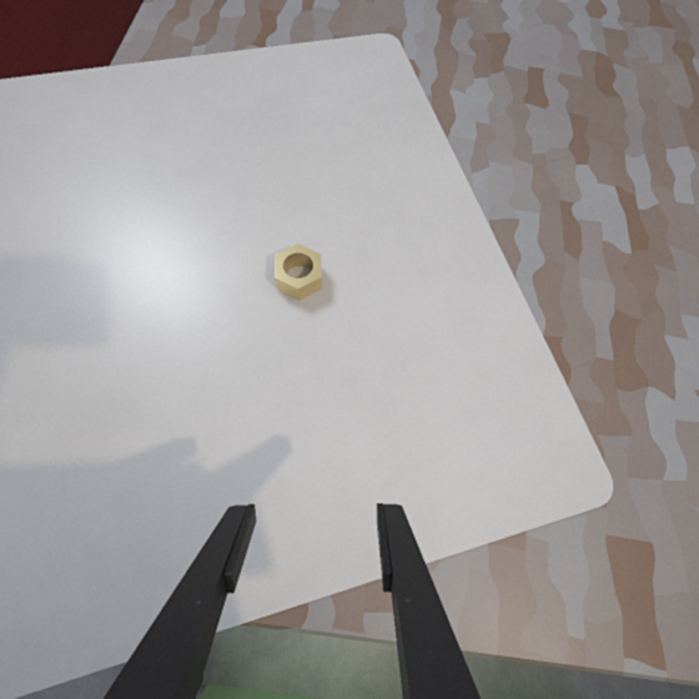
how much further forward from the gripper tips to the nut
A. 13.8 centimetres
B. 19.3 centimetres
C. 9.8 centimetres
A.
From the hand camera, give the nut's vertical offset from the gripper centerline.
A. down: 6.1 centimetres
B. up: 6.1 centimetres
B.
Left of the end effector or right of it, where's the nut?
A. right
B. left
B.
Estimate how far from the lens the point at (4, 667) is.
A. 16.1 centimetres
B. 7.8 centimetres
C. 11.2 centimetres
A.
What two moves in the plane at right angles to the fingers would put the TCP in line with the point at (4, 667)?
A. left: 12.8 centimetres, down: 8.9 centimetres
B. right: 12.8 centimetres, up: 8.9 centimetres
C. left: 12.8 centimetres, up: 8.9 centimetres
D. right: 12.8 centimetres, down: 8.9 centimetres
A.
